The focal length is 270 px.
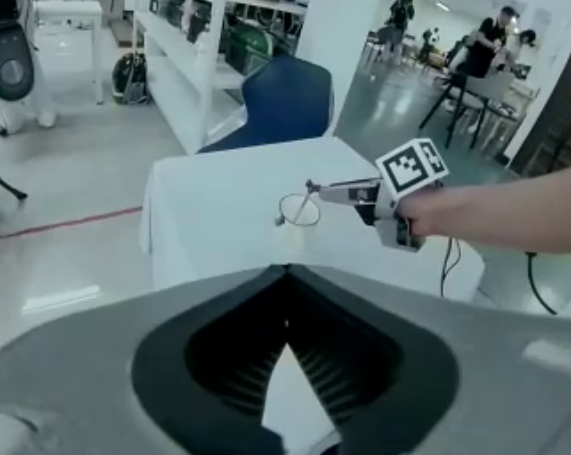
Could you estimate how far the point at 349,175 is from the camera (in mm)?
781

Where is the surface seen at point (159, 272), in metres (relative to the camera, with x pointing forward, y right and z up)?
(0.773, -0.360, -0.144)

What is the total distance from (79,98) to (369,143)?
8.170ft

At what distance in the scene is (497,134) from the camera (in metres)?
2.121

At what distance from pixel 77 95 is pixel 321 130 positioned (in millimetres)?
2239

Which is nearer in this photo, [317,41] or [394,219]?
[394,219]

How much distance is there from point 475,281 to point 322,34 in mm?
1137

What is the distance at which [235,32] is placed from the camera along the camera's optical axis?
118.4 centimetres

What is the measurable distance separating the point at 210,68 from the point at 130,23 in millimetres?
4403

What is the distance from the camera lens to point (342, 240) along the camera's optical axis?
602mm

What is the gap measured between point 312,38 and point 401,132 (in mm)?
1515

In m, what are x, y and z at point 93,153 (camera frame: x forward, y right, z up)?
(1.482, -1.237, 0.393)

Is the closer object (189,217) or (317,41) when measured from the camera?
(189,217)

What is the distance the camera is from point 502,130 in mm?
2082

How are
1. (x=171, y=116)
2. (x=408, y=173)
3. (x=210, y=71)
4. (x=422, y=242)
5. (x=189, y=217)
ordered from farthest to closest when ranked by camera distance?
(x=171, y=116)
(x=210, y=71)
(x=189, y=217)
(x=422, y=242)
(x=408, y=173)

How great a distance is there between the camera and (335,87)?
3.955 feet

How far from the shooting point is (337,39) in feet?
3.304

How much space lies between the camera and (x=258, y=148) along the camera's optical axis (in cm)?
76.2

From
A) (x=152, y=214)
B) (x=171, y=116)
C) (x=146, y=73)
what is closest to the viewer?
(x=152, y=214)

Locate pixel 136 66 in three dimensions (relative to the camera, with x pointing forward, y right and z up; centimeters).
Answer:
(173.7, -124.4, 121.3)

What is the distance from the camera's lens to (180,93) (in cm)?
184.7

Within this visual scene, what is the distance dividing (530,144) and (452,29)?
3.813 metres
